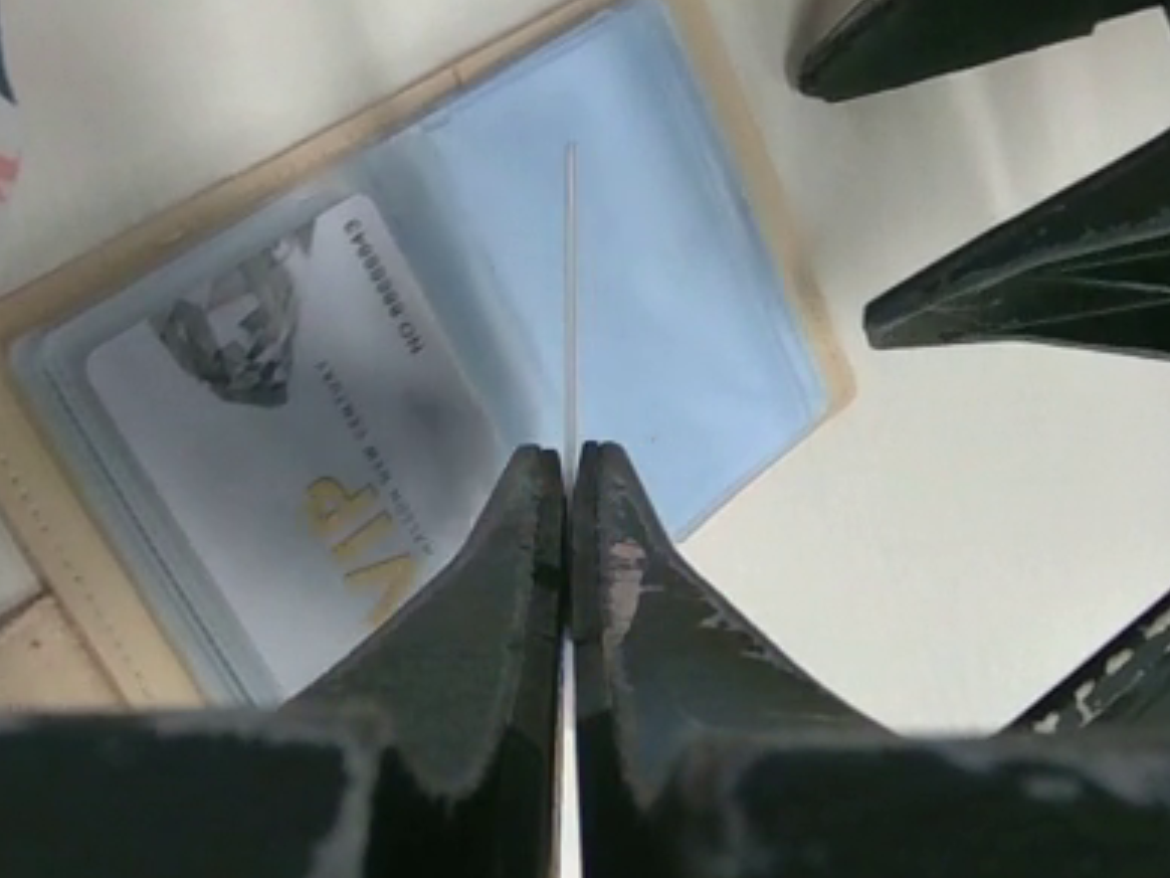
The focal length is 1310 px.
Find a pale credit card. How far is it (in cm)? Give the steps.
Location: (306, 429)
Endpoints: (182, 528), (454, 355)
Span in the image = √((454 - 182)² + (528 - 355)²) = 322 px
True span ≈ 5.4 cm
Distance from the camera = focal length × true span / span in the image = 1310 × 5.4 / 322 = 22.0 cm
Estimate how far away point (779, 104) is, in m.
0.282
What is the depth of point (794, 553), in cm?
28.4
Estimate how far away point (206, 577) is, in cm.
19.8
